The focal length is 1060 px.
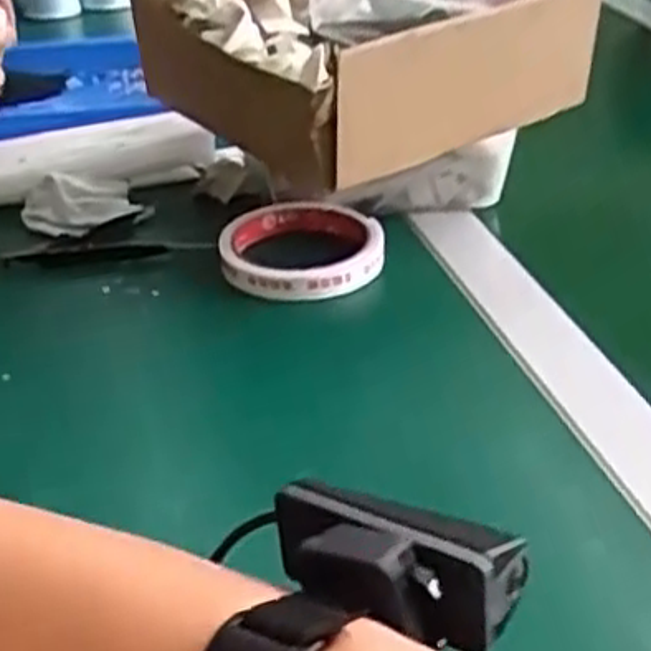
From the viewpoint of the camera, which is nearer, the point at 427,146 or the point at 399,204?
the point at 427,146

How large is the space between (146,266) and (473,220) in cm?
19.8

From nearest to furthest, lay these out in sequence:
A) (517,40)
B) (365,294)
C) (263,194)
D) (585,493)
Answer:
1. (517,40)
2. (365,294)
3. (263,194)
4. (585,493)

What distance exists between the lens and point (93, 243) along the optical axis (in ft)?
2.029

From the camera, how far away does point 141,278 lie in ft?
1.988

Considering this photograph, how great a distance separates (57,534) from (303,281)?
27.7 centimetres

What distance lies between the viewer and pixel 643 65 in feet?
4.425

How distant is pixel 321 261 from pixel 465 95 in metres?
0.111

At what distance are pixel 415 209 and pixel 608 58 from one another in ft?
2.582

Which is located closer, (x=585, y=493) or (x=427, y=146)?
(x=427, y=146)

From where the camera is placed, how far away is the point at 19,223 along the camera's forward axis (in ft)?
2.159

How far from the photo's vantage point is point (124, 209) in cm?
66.4

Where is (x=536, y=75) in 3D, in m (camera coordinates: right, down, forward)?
(0.110, -0.130, 0.566)

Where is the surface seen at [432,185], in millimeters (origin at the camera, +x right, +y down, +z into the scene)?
(63, -83, 643)

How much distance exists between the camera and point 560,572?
835mm

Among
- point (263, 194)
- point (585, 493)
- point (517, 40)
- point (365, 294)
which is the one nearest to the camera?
point (517, 40)

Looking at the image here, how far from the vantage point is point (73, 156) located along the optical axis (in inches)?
27.66

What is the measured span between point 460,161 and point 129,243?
200mm

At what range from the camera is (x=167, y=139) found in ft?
2.240

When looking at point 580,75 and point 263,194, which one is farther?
point 263,194

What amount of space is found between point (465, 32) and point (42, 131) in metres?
0.345

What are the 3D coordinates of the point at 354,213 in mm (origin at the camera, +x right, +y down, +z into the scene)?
(17, -65, 632)

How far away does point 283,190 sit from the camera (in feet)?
2.109
